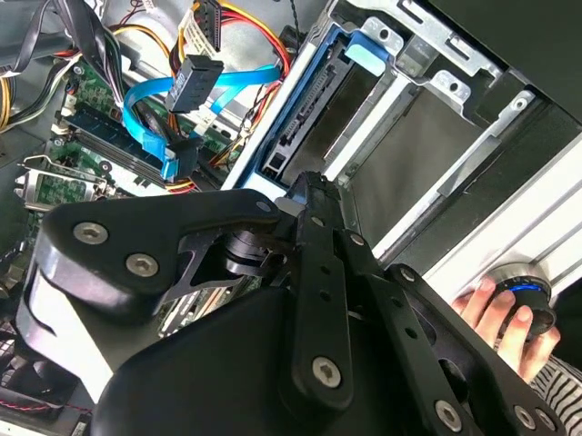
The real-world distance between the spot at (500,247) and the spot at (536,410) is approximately 33.5 cm.
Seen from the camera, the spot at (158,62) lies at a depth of 29.2 cm.
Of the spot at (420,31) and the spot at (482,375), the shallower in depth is the spot at (482,375).
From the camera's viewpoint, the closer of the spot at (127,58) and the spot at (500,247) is the spot at (127,58).
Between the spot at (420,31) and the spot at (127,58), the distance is 24.9 cm.
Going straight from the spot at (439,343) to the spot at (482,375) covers 1.5 cm.
